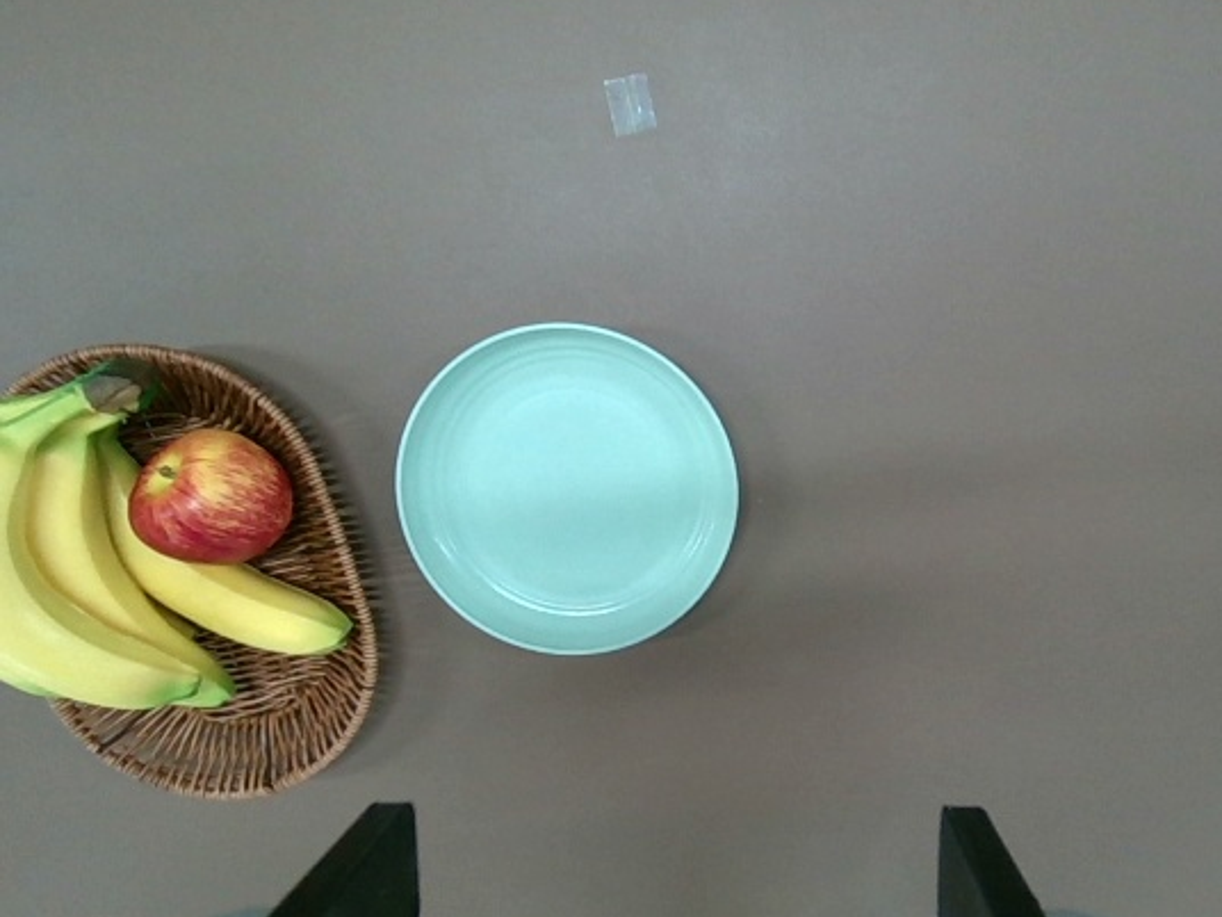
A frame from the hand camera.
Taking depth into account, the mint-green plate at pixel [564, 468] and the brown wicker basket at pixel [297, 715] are 23.2 centimeters apart.
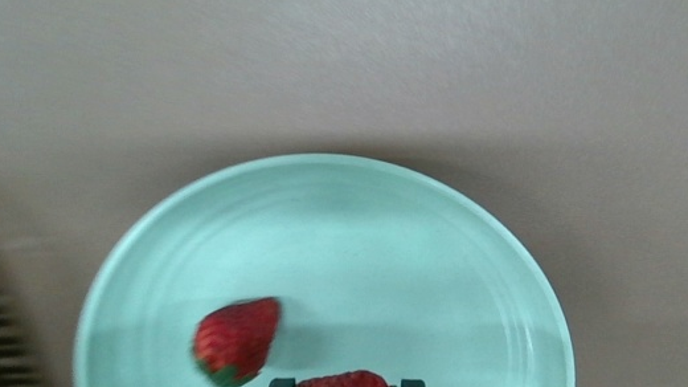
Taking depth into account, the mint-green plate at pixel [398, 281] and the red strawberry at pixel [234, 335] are 6.8 centimeters apart.
